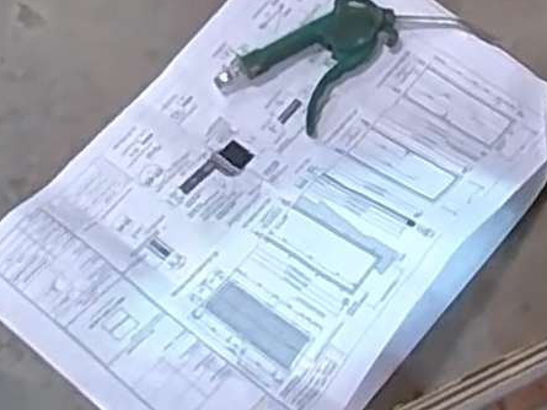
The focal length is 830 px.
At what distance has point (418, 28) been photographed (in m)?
0.704

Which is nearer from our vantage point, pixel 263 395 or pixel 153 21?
pixel 263 395

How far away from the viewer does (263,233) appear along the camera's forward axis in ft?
2.080

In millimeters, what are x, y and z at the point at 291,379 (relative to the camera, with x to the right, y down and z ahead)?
(13, 119, 565)

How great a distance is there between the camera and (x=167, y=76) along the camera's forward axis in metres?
0.706

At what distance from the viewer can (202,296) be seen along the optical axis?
24.06 inches

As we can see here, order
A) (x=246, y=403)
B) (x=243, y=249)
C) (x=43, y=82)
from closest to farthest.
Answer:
(x=246, y=403) < (x=243, y=249) < (x=43, y=82)

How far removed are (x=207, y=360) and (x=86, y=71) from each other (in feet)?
0.895

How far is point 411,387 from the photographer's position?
2.045 ft

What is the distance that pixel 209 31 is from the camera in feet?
2.355

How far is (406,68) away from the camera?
2.276 ft

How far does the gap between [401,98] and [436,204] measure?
0.372 ft

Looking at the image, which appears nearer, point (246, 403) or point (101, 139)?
point (246, 403)

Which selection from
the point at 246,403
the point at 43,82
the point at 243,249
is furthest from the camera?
the point at 43,82

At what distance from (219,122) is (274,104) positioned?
0.157ft

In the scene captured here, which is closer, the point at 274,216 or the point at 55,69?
the point at 274,216

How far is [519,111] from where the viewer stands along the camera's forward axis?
2.171 feet

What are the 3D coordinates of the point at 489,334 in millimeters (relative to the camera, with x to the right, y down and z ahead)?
(167, 100, 632)

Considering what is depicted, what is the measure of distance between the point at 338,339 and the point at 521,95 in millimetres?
262

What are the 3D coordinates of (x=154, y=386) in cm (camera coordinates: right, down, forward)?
(-8.1, 12.3, 57.1)

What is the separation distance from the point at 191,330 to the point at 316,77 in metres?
0.241

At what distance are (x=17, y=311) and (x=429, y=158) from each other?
0.329m

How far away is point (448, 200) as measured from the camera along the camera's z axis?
616 mm
